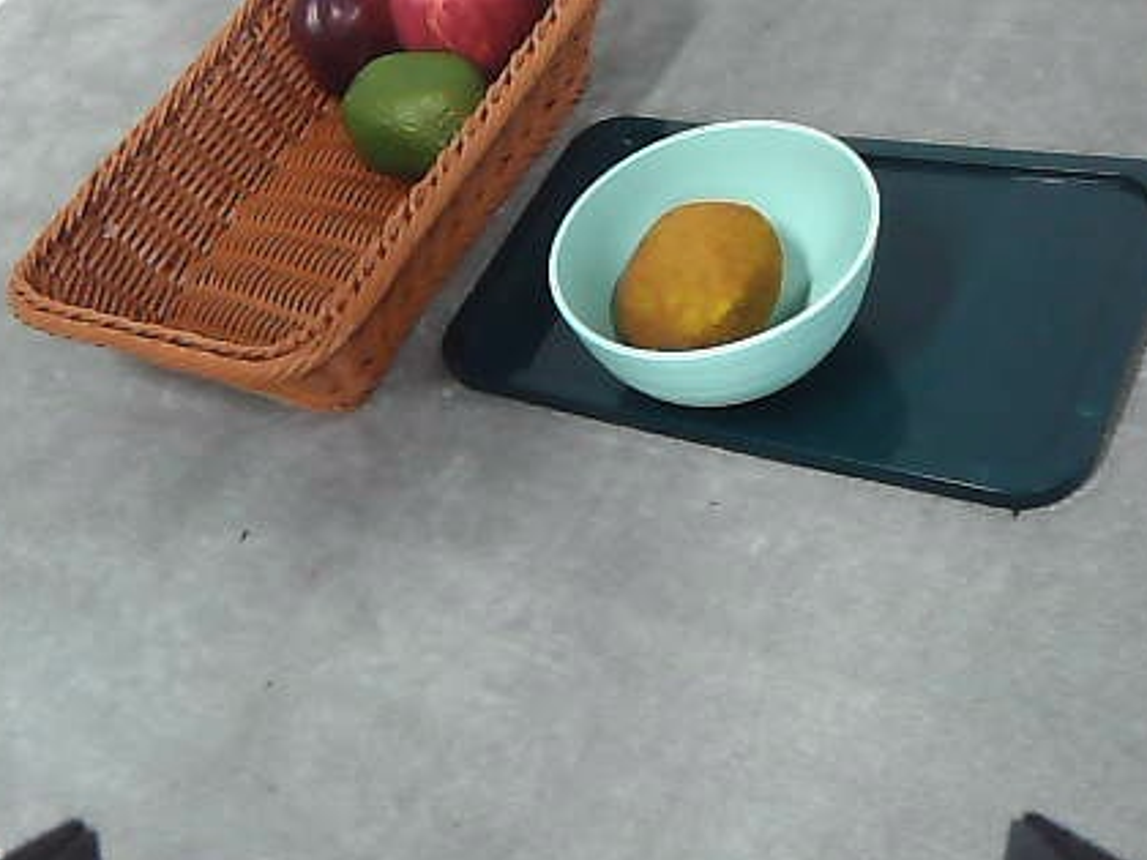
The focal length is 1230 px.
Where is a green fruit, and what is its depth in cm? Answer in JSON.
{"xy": [408, 107], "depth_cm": 55.2}
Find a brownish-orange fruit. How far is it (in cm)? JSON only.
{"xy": [695, 274], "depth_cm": 45.2}
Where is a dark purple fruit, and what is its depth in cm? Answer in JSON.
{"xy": [340, 20], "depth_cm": 59.3}
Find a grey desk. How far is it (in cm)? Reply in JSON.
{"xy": [615, 730], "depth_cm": 41.3}
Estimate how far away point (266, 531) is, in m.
0.51
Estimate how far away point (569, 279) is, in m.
0.46
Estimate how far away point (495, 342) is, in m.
0.53
